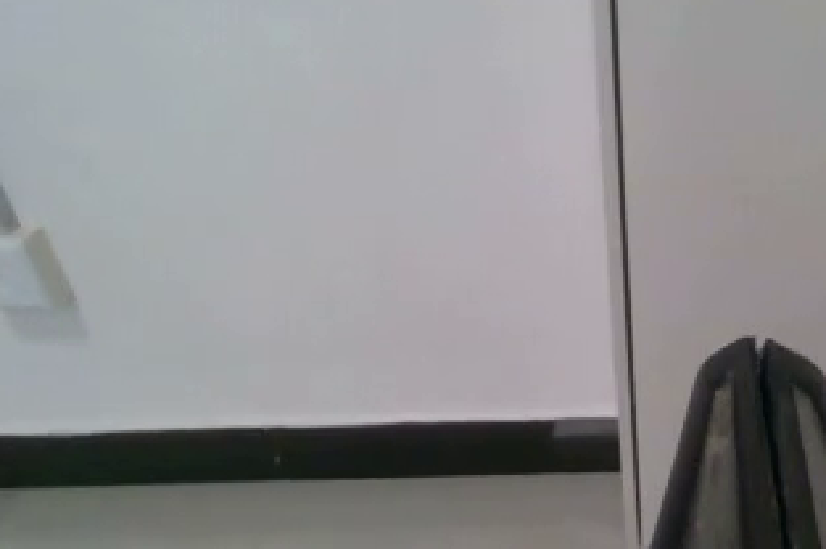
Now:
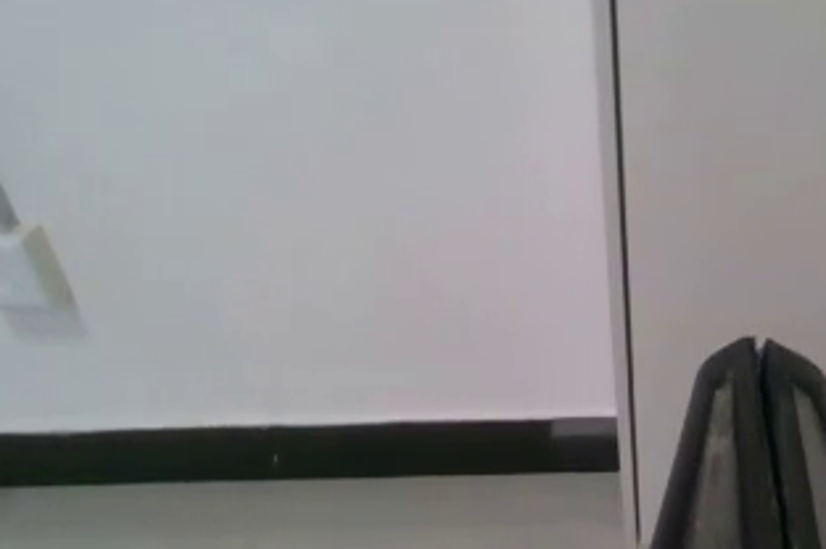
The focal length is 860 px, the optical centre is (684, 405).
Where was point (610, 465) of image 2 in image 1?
[612, 466]
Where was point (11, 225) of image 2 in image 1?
[13, 227]
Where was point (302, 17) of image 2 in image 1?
[302, 18]
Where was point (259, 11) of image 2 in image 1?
[260, 13]
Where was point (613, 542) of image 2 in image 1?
[614, 543]
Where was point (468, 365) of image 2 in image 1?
[469, 366]
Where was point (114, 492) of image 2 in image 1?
[116, 493]
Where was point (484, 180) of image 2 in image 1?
[484, 181]
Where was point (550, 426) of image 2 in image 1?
[552, 426]
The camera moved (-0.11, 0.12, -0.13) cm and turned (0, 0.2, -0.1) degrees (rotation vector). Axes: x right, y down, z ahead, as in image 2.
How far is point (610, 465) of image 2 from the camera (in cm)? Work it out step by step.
Same point in image 1: (612, 466)
Lens distortion: small
With the camera's turn undone = (612, 466) rotated by (0, -0.2, 0.1) degrees = (609, 466)
Shift in x = 609 - 610 = -1 px, too small to triangulate
Depth by eye: about 87.9 cm
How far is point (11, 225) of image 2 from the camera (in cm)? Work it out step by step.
Same point in image 1: (13, 227)
Lens distortion: small
With the camera's turn undone = (13, 227) rotated by (0, -0.2, 0.1) degrees = (8, 225)
Shift in x = 8 - 11 = -3 px, too small to triangulate
Depth by eye: about 71.9 cm
